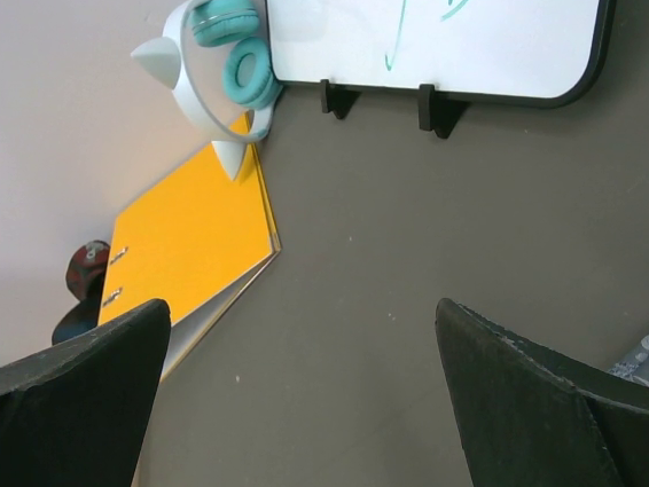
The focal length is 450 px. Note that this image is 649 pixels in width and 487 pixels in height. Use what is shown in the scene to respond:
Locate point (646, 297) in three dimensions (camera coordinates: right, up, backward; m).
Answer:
(0.138, -0.023, -0.194)

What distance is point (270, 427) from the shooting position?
0.348 meters

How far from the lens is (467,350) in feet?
0.405

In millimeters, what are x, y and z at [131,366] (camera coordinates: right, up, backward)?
(-50, -32, -115)

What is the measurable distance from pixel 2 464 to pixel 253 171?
49.7 cm

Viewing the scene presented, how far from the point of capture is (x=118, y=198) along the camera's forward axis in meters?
0.714

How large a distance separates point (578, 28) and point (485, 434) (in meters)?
0.196

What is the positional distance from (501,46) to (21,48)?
573 millimetres

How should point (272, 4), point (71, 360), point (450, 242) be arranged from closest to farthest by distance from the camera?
point (71, 360)
point (450, 242)
point (272, 4)

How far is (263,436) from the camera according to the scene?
1.149ft

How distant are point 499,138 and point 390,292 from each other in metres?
0.123

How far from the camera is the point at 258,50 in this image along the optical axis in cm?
56.0

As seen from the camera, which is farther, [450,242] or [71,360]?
[450,242]

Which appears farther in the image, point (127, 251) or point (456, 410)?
point (127, 251)

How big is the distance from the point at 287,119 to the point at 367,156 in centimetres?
19.0

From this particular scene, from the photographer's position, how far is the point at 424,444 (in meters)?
0.245

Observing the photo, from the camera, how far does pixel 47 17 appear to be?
0.530 m

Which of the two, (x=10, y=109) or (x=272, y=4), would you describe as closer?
(x=272, y=4)

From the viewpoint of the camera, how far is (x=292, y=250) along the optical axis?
42.6 cm

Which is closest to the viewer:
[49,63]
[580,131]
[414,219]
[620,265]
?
[620,265]

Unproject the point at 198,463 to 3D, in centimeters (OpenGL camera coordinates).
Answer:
(-11.5, -20.2, -40.4)

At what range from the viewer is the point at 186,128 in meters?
0.665

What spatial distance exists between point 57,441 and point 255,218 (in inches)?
16.29
